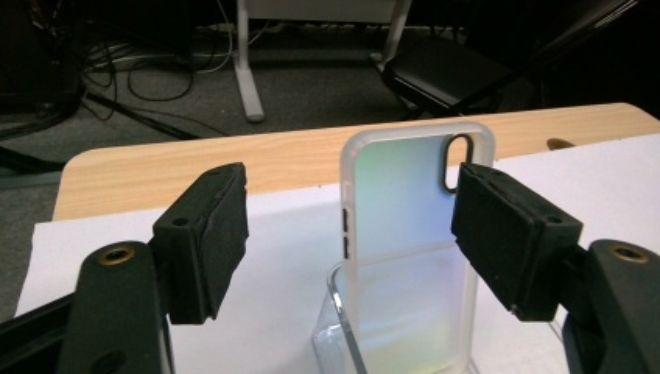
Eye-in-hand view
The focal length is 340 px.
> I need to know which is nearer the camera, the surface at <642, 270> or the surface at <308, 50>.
the surface at <642, 270>
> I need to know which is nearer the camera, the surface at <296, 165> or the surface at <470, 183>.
the surface at <470, 183>
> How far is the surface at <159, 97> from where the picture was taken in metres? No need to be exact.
roughly 1.4 metres
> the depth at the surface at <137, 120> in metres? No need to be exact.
roughly 1.3 metres
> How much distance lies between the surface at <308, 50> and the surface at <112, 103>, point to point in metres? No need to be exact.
roughly 1.0 metres
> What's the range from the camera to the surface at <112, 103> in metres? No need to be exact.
roughly 1.3 metres
